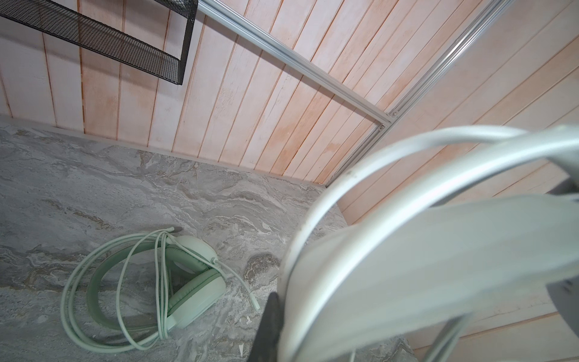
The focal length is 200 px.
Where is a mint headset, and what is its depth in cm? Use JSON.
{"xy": [188, 255], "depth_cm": 35.8}
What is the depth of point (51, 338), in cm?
28.4
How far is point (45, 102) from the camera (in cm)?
45.9
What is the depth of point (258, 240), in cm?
57.5
